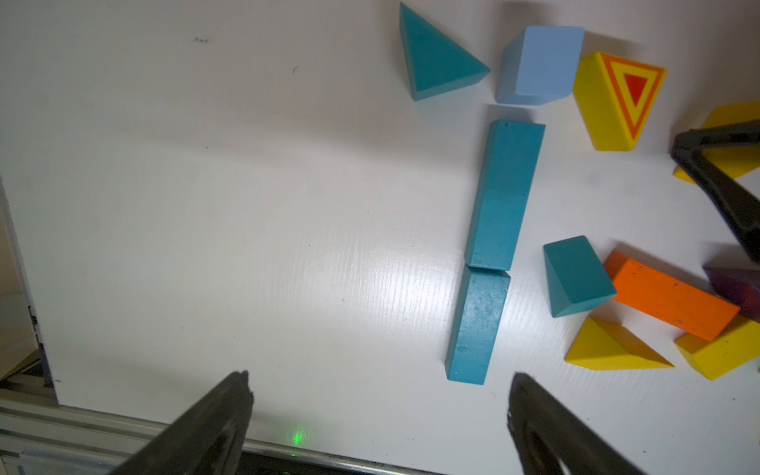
Q1. how far left or right do the fingers have to go to be in line with the teal wedge at (436, 57)
In cm, please. Roughly is fine.
A1. Right 3 centimetres.

Q2. How far must the fingertips go to be at the pale blue cube at (543, 61) (cm)? Roughly is fine.
A2. Roughly 16 centimetres.

Q3. Check whether the striped wedge at (620, 99) lies right of the TCP. Reply YES or NO.
A3. YES.

Q4. Along the approach axis only, how far from the fingertips to the teal wedge at (436, 57) (cm)? Roughly is fine.
A4. Roughly 10 centimetres.

